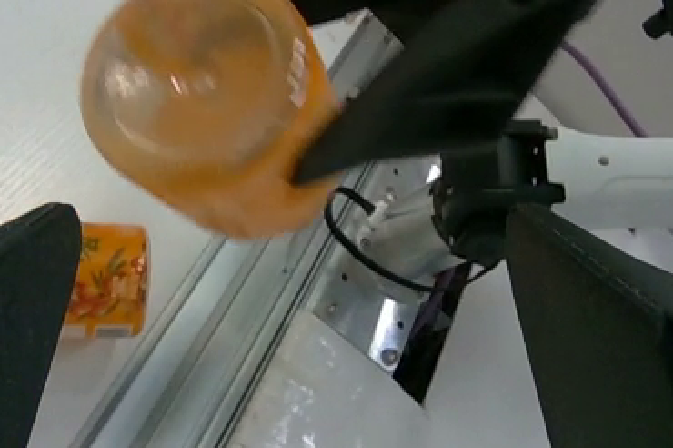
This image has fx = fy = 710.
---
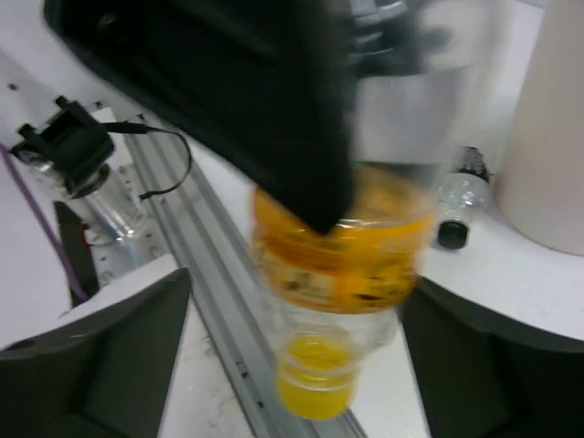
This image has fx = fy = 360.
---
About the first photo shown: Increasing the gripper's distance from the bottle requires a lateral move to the right.
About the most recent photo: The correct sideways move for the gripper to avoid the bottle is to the left.
